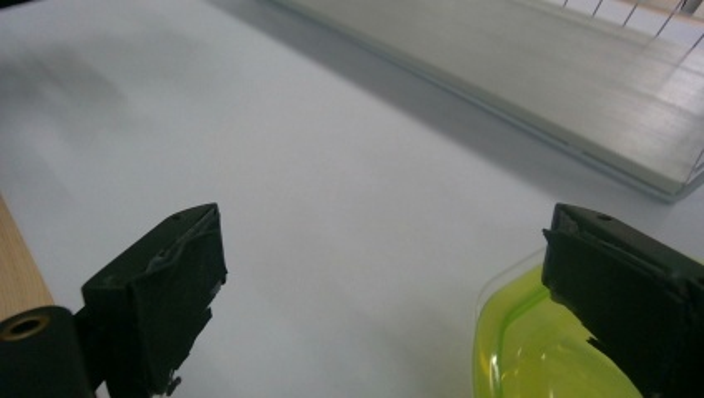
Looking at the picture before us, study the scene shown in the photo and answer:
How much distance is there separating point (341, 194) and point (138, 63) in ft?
0.721

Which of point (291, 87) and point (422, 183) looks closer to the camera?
point (422, 183)

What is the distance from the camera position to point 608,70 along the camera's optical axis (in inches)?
10.21

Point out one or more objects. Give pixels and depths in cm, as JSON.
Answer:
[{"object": "yellow-green container", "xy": [532, 352], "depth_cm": 15.8}]

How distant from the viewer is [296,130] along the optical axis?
250mm

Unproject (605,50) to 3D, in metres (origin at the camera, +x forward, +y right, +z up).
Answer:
(0.275, 0.195, 0.114)

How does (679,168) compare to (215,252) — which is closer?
(215,252)

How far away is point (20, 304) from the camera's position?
0.585ft

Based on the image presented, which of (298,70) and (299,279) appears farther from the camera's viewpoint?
(298,70)

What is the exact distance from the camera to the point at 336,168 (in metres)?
0.228

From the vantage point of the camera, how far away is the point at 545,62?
0.266m

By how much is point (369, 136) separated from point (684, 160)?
0.185 meters

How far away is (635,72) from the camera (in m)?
0.258

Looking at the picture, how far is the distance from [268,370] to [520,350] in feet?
0.367

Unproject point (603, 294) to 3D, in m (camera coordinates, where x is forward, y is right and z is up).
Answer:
(0.074, 0.052, -0.020)

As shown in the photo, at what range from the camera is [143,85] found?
28.1 centimetres

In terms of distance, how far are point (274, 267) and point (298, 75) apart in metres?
0.166

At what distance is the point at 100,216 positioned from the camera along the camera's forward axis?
21.0cm
